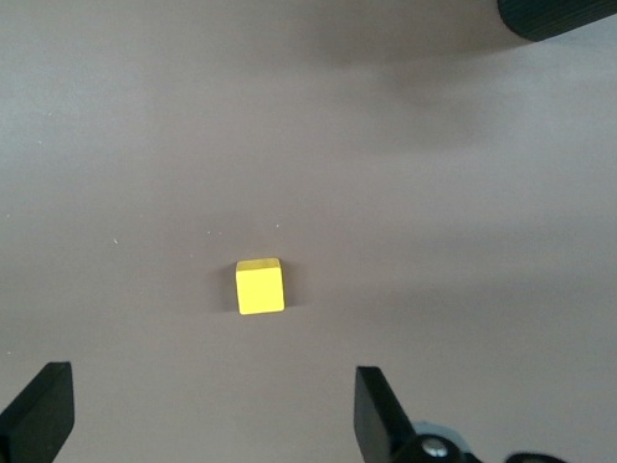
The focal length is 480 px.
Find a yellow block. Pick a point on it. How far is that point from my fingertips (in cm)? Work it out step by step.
Where the fingertips would meet: pixel (218, 378), depth: about 16.4 cm
Yellow block: pixel (260, 276), depth: about 52.0 cm
Ahead = object depth - fingertip depth = 52.0 - 16.4 = 35.6 cm
Right of the fingertips: about 2.2 cm
Down from the fingertips: about 1.9 cm
Total distance = sqrt(ahead^2 + right^2 + down^2) = sqrt(35.6^2 + 2.2^2 + 1.9^2) = 35.7 cm
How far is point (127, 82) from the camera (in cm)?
54.4
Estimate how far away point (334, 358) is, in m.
0.583
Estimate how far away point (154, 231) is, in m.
0.565
